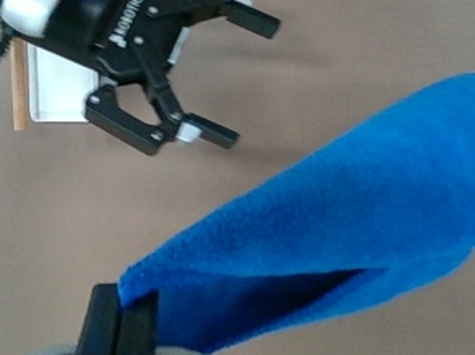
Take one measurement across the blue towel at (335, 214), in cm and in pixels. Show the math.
Actual span ≈ 4.8 cm
Edges: (307, 158), (381, 302)
Span in the image = √((381 − 307)² + (302 − 158)²) = 162 px
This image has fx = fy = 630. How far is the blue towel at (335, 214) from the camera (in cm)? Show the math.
Distance = focal length × actual span ÷ span in the image = 630 × 4.8 ÷ 162 = 18.7 cm
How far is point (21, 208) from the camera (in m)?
0.839
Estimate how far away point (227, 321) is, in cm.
16.2
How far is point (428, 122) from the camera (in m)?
0.213
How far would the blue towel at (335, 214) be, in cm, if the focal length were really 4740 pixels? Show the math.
Distance = focal length × actual span ÷ span in the image = 4740 × 4.8 ÷ 162 = 140.4 cm
